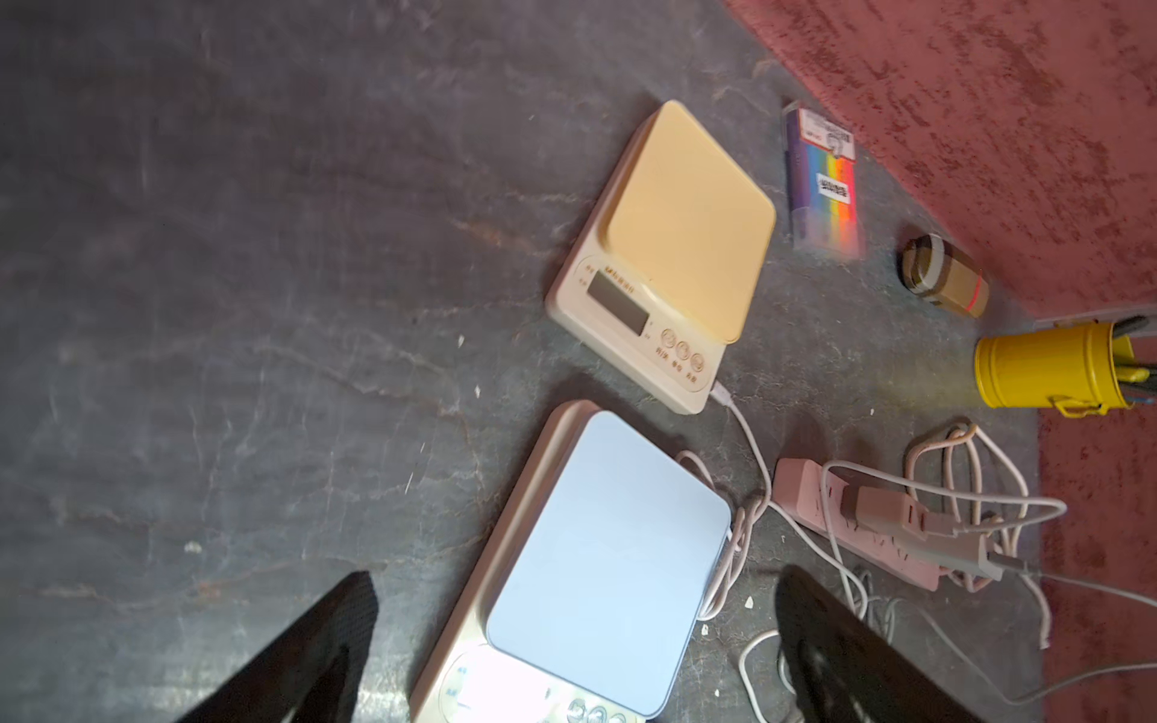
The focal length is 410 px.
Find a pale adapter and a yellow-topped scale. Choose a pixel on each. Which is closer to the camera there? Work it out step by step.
Pale adapter: at (889, 506), depth: about 31.3 cm
Yellow-topped scale: at (683, 250), depth: about 27.7 cm
Depths: 27.7 < 31.3
Closer: yellow-topped scale
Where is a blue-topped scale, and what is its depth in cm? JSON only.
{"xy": [602, 563], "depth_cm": 22.6}
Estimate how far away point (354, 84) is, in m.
0.224
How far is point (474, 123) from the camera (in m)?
0.253
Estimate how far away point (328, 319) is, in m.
0.206
